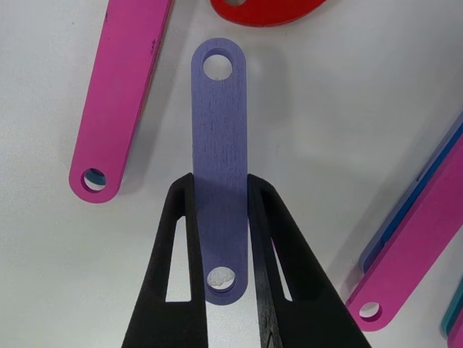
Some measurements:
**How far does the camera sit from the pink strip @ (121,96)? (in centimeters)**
roughly 13.2 cm

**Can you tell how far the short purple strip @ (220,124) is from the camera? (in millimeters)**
roughly 117 mm

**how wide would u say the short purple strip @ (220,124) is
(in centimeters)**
roughly 1.8 cm

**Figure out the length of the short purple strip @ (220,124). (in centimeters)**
roughly 8.7 cm

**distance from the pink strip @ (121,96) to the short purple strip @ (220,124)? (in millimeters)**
roughly 40 mm

